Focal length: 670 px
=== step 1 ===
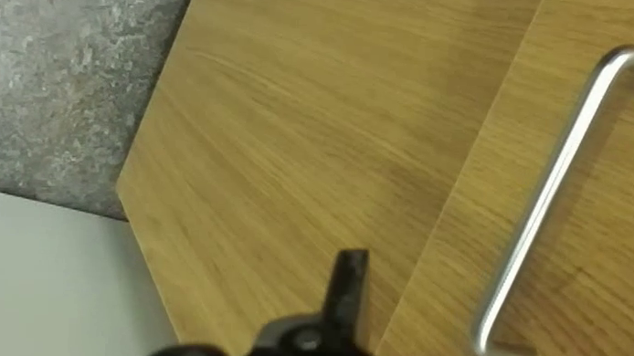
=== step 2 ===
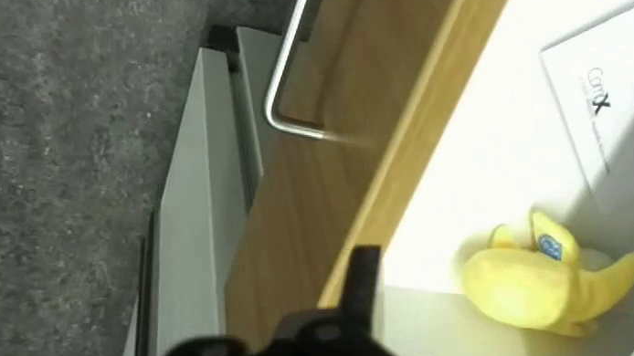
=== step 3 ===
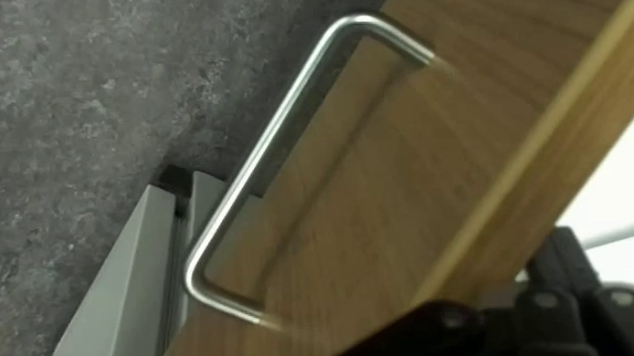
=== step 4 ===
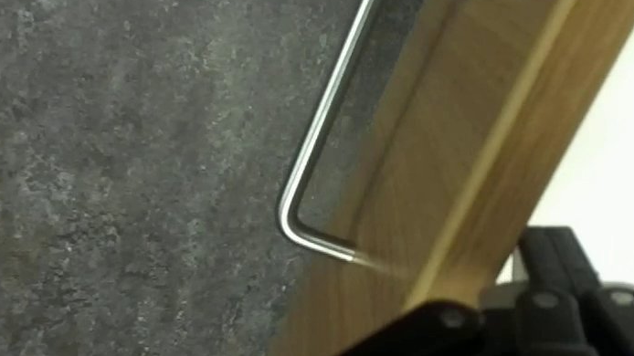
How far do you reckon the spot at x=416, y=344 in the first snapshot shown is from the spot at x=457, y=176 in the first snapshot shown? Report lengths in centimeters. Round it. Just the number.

8

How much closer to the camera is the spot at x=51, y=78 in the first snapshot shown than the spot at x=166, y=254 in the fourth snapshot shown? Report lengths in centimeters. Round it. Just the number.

25

